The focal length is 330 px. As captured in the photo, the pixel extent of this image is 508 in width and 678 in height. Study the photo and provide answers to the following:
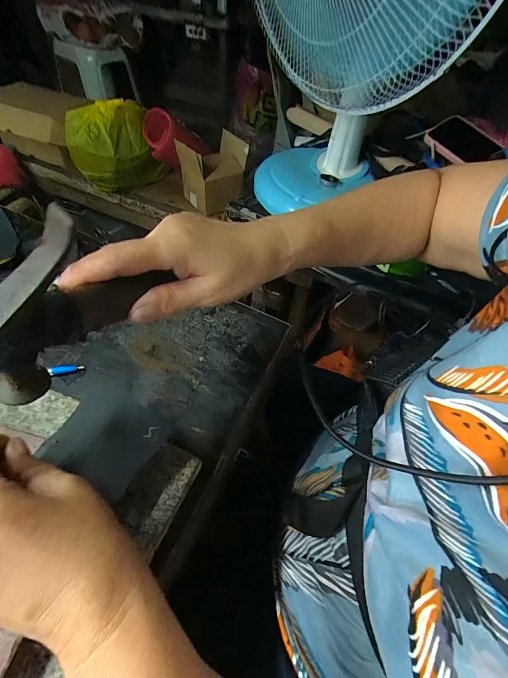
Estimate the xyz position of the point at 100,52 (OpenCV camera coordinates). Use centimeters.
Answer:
(-79.4, -147.9, 169.3)

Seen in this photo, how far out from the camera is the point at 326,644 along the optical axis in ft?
0.895

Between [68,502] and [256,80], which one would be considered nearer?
[68,502]

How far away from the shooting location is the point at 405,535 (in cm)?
21.5

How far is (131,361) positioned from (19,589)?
0.215 meters

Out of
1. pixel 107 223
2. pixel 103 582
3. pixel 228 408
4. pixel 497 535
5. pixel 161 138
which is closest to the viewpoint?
pixel 103 582

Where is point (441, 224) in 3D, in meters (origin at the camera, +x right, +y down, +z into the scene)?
(0.169, -0.103, 0.295)

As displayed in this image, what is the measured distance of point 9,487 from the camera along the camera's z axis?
165mm

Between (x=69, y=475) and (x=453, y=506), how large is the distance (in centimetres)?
23.7

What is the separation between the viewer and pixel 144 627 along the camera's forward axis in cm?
15.7

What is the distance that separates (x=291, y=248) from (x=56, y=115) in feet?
4.054

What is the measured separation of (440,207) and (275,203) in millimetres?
407

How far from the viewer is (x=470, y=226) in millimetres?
286

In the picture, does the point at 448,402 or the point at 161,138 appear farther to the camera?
the point at 161,138

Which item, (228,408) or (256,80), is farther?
(256,80)

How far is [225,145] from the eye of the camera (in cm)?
96.4

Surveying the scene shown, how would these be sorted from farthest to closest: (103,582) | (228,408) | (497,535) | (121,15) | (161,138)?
(121,15) > (161,138) > (228,408) > (497,535) > (103,582)

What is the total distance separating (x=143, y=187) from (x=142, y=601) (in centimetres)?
111.5

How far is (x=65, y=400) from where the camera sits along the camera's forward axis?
0.294m

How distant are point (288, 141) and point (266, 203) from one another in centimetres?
106.9

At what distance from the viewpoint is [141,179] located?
40.45 inches

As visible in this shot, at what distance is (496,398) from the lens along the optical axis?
19.9cm

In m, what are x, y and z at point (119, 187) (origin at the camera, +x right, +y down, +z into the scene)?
(-0.413, -0.463, 1.003)
